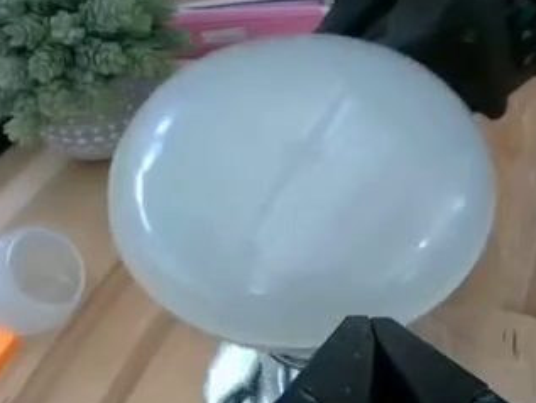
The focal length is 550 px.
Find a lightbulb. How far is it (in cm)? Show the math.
Pixel: (303, 171)
Opposite edges: (115, 243), (483, 137)
Apparent span = sqrt((483 - 115)**2 + (243 - 137)**2) = 383 px
Real span ~ 10.0 cm
Depth = focal length * real span / apparent span = 550 * 10.0 / 383 = 14.4 cm
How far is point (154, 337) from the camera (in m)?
0.30
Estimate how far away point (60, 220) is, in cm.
35.7
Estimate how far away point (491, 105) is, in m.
0.18
